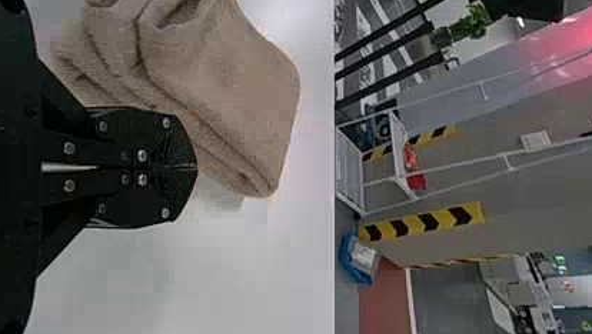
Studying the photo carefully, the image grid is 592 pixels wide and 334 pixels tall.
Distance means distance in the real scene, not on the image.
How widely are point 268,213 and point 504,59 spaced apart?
7.946 ft

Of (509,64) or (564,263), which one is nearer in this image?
(509,64)

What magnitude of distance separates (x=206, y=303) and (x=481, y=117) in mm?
2246

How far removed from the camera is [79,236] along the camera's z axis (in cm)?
19.5

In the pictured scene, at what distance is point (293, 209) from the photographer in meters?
0.372

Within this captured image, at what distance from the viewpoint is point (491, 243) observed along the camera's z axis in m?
2.041

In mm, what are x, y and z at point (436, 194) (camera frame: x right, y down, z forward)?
(885, 175, 1933)

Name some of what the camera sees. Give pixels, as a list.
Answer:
- towel (236, 89)

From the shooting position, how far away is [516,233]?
1891mm

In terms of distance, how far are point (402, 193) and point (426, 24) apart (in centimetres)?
112.6

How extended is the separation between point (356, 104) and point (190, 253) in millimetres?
2750

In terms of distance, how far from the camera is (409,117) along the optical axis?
2.362 metres

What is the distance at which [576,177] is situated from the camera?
1.526m

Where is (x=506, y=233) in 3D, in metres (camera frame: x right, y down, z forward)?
(1.315, 0.415, 1.902)

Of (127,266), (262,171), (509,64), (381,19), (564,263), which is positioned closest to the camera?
(127,266)

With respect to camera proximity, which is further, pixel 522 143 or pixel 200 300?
pixel 522 143

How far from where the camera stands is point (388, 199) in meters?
2.135

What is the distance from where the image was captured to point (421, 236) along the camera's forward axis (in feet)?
6.660
